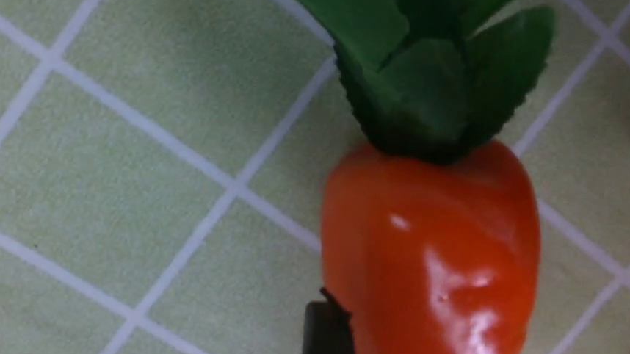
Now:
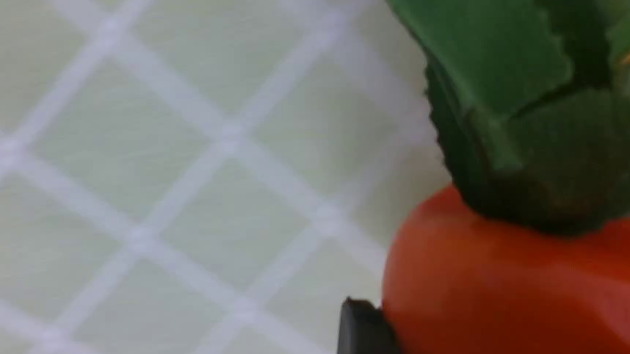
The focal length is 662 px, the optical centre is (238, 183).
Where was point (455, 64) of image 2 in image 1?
on the gripper
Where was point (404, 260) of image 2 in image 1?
on the gripper
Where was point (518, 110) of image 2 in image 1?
on the gripper
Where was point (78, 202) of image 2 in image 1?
out of view
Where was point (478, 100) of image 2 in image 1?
on the gripper
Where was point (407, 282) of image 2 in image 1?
on the gripper
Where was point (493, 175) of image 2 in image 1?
on the gripper
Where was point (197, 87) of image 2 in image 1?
hidden
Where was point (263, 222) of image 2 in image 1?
out of view
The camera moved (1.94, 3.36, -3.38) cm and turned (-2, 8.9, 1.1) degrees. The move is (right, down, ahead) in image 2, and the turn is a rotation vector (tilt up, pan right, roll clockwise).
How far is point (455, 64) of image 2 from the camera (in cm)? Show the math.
Match in image 1: it moves with the camera, so can't triangulate
Depth ≈ 7.1 cm
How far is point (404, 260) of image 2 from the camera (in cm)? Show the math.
Match in image 1: it moves with the camera, so can't triangulate
Depth ≈ 10.0 cm
